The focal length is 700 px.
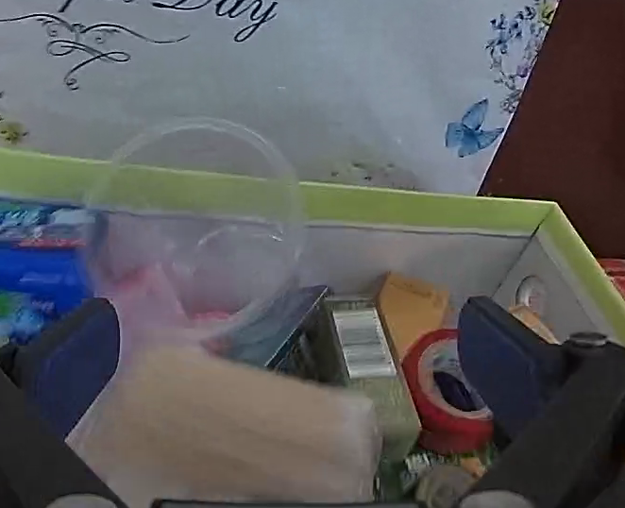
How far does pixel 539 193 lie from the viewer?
428mm

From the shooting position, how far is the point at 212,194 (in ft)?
0.842

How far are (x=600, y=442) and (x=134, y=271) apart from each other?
0.709 feet

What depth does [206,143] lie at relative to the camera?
0.334 m

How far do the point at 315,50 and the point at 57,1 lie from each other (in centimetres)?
12.1

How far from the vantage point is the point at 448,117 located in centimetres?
36.7

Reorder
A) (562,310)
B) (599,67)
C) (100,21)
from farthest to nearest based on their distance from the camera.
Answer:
(599,67), (562,310), (100,21)

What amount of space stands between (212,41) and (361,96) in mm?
82

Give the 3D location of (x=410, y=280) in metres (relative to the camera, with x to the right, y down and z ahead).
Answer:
(0.044, 0.013, 0.320)

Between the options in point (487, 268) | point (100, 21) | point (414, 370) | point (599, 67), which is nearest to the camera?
point (414, 370)

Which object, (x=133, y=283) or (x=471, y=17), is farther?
(x=471, y=17)

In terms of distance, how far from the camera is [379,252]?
30.4cm

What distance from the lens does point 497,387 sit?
12.9cm

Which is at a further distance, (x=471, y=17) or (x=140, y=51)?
(x=471, y=17)

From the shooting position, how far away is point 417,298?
31.5 cm

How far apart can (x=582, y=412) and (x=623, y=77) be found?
36.2 cm

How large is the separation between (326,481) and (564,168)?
0.999ft

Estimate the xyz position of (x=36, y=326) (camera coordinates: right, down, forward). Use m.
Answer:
(-0.078, 0.023, 0.191)

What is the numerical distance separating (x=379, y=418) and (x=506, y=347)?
0.334 ft

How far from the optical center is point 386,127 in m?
0.358

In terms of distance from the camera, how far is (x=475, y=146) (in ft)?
1.265

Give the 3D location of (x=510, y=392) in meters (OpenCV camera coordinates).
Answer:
(0.036, 0.026, 0.124)

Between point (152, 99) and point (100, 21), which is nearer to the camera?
point (100, 21)
